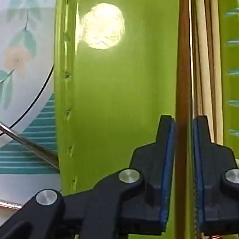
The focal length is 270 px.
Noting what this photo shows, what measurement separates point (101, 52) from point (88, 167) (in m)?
0.08

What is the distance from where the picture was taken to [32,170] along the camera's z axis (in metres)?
0.18

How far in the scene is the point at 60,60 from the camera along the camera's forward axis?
129 millimetres

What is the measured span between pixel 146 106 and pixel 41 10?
9.6cm

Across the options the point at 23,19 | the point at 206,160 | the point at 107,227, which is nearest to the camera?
the point at 107,227

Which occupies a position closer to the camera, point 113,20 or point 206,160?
point 206,160

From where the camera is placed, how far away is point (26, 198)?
186 mm

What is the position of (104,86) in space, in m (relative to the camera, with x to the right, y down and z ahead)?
(-0.009, -0.021, 0.175)

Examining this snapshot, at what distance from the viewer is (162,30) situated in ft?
0.57

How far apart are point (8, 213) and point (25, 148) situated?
5.6cm

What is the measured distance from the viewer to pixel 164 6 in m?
0.17

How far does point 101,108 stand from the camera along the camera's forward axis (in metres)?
0.18

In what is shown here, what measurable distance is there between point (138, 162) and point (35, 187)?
0.12 metres

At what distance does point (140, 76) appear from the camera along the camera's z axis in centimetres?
17.7

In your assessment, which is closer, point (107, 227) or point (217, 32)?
point (107, 227)

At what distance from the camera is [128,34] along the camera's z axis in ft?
0.56

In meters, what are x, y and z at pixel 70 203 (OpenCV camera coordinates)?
(-0.016, 0.027, 0.082)

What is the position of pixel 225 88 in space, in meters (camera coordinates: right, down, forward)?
(0.072, -0.020, 0.175)

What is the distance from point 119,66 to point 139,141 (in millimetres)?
51

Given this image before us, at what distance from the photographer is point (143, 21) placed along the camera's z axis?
172 mm

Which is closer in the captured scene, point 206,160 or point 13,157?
point 206,160

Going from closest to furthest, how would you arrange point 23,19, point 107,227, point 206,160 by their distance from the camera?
point 107,227 → point 206,160 → point 23,19

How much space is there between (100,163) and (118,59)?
0.07 m
